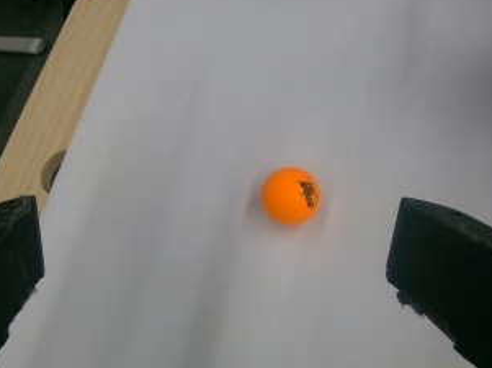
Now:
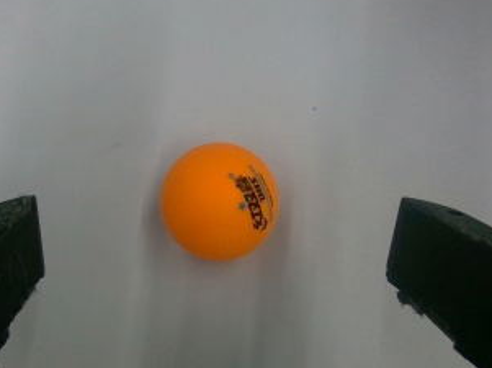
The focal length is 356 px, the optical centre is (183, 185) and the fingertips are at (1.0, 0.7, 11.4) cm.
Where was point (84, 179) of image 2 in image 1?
[214, 184]
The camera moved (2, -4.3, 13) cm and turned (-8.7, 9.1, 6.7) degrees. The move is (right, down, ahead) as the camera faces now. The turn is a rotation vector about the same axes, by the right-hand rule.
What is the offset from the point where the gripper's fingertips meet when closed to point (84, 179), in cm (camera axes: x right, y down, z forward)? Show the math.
Match in image 1: (214, 184)
Lens distortion: small
With the camera's turn undone = (214, 184) rotated by (8.7, -9.1, -6.7) degrees = (154, 129)
Parallax in x = 154 - 84 = 70 px
Pixels from centre = 154 - 183 = -29 px
Depth = (focal length × move right - pixels from centre × move ahead) / parallax = (356 × 2 - (-29) × 13) / 70 = (712 - (-377)) / 70 = 1089 / 70 = 15.6 cm
Right of the camera = (x - centre x) × depth / focal length = (84 - 183) × 15.6 / 356 = -4.3 cm
Down from the camera = (y - centre y) × depth / focal length = (179 - 185) × 15.6 / 356 = -0.3 cm
From the fingertips = (right, down, depth) - fingertips = (-4.3, -0.3, 15.6) - (1.0, 0.7, 11.4) = (-5.3, -1.0, 4.2) cm
Between the fingers? no
